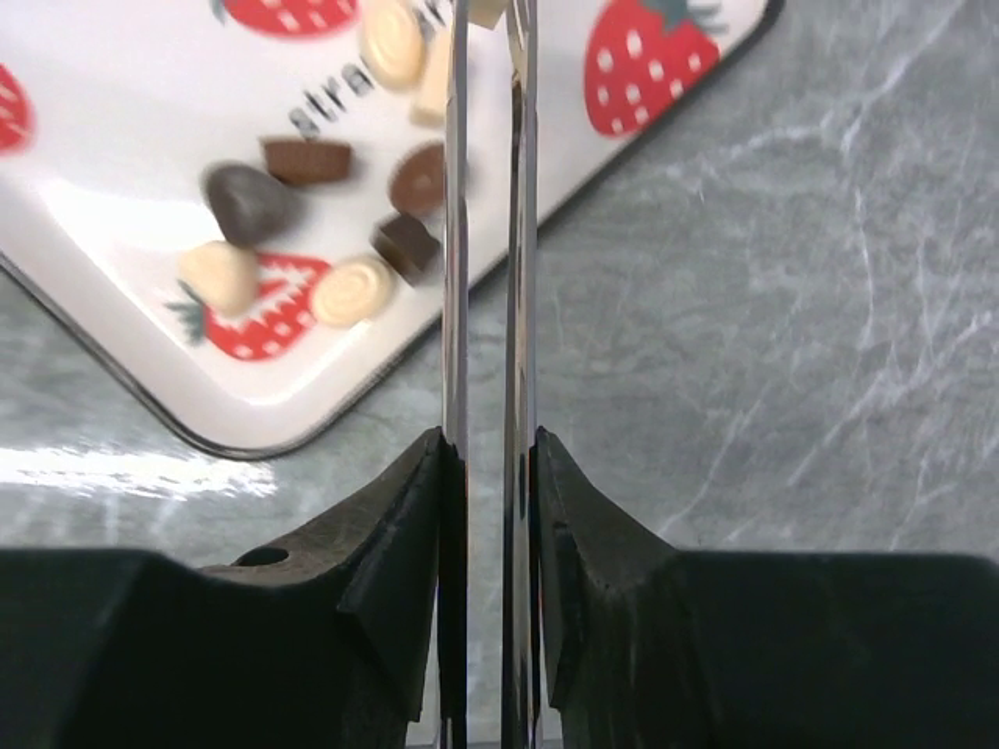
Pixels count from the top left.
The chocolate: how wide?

2.8 centimeters

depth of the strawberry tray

25.1 centimeters

